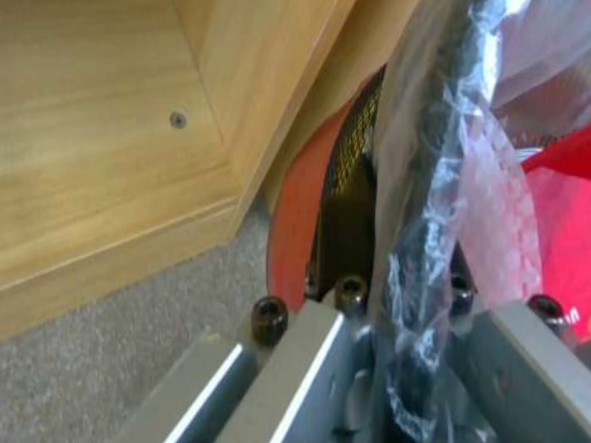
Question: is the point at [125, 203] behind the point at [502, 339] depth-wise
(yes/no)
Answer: Yes

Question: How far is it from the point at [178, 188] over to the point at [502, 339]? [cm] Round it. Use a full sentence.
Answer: The 3D distance between the point at [178, 188] and the point at [502, 339] comes to 31 cm.

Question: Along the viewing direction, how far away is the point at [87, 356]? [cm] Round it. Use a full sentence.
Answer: From the lens, the point at [87, 356] is about 37 cm away.

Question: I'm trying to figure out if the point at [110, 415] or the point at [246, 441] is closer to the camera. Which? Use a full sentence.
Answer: Comparing how far the point at [110, 415] and the point at [246, 441] are from the camera, the nearer is the point at [246, 441].

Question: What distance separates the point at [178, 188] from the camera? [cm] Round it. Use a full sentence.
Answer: The point at [178, 188] is at a depth of 36 cm.

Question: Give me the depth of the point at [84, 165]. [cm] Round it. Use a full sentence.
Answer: The photo places the point at [84, 165] at a depth of 33 cm.

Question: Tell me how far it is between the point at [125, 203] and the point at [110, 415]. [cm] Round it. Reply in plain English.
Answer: Straight-line distance, the point at [125, 203] to the point at [110, 415]: 14 cm.

